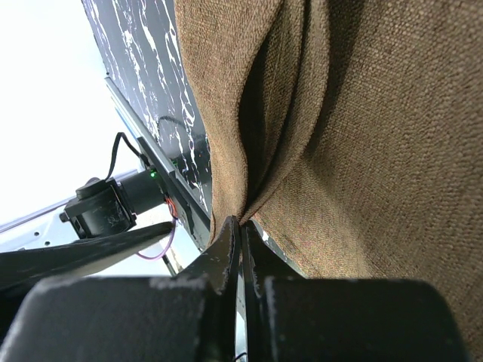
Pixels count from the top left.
Operator: does the cloth at 341,105 fall within 4.6 inches of gripper tips
1: No 2: Yes
Robot: 2
